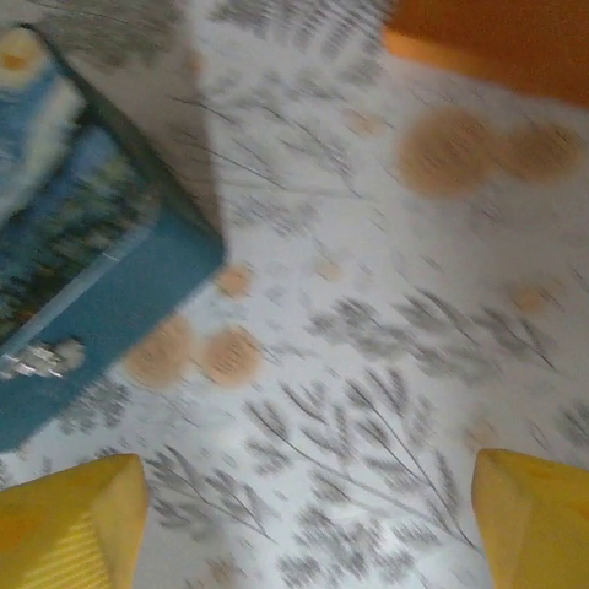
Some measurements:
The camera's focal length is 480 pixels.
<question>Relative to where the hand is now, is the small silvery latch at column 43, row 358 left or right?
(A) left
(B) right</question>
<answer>(A)</answer>
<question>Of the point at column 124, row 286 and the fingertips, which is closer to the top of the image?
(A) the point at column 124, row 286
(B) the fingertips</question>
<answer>(A)</answer>
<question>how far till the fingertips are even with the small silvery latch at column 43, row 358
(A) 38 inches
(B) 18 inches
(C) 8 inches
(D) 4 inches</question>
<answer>(D)</answer>
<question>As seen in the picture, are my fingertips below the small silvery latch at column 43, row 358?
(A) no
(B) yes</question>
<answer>(B)</answer>
